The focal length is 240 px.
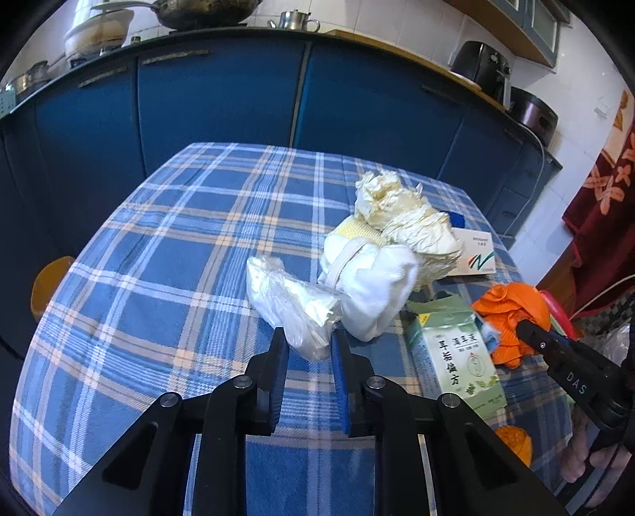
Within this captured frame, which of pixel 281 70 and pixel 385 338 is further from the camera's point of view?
pixel 281 70

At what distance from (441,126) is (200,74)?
63.2 cm

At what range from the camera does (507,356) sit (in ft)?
0.493

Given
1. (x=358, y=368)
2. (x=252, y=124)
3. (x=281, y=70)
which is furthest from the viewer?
(x=252, y=124)

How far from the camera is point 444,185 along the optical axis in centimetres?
41.4

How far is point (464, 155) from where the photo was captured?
2.012ft

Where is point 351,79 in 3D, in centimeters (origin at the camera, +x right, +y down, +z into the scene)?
(8.9, -43.5, 42.6)

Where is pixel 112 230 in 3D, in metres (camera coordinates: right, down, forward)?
(-0.214, -0.044, 0.196)

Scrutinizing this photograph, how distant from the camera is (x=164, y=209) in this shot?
231mm

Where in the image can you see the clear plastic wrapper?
(291, 304)

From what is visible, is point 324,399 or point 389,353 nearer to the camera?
point 324,399

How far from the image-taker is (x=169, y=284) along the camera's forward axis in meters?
0.170

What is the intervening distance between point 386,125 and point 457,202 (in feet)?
0.985

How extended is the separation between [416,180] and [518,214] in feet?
3.176

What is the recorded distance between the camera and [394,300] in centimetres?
13.5

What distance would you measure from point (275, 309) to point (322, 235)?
0.422ft

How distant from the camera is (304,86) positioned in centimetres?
43.2

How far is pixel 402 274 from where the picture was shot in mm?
130
